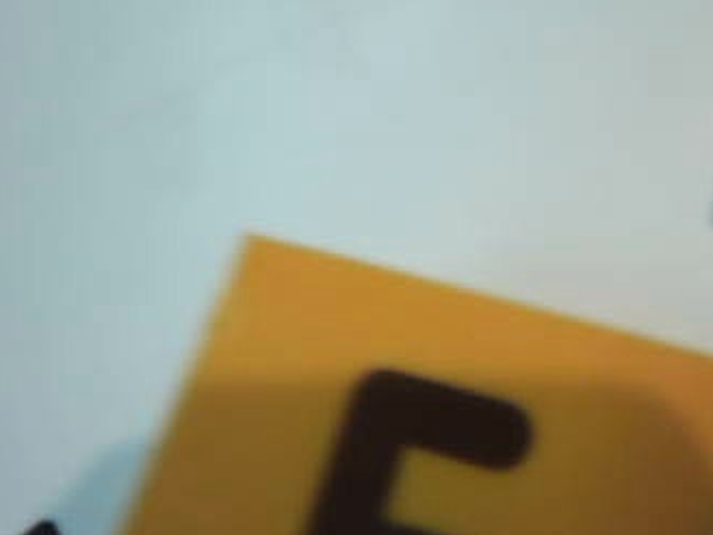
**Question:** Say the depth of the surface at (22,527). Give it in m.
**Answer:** ~0.151 m

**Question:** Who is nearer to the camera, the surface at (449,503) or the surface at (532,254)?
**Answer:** the surface at (449,503)

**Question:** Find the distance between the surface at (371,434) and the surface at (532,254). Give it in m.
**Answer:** ~0.060 m

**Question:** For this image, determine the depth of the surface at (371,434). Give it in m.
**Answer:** ~0.089 m

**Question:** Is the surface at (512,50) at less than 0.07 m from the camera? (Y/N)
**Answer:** N

